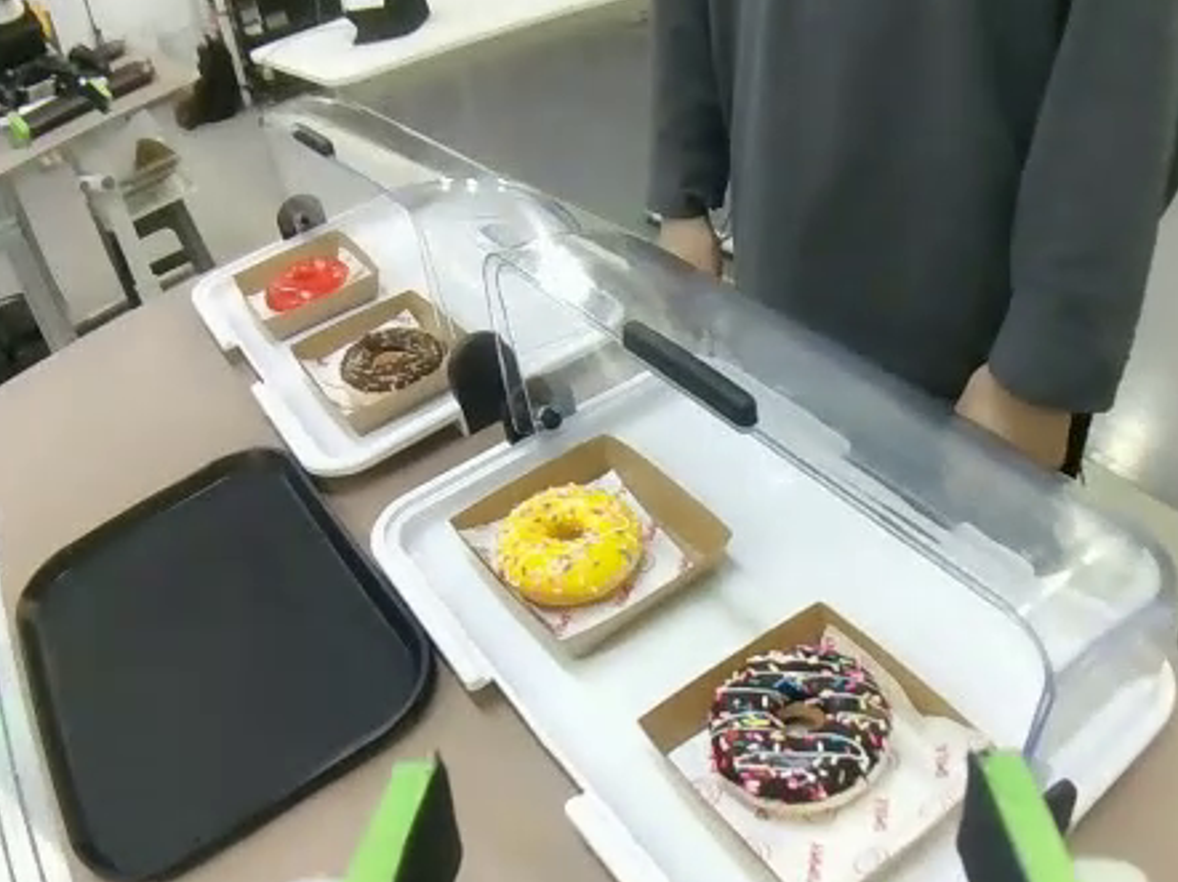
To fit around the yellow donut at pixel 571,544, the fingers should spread 9.1 centimetres.
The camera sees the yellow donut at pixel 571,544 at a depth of 58.0 centimetres.
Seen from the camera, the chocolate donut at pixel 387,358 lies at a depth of 78.5 centimetres.
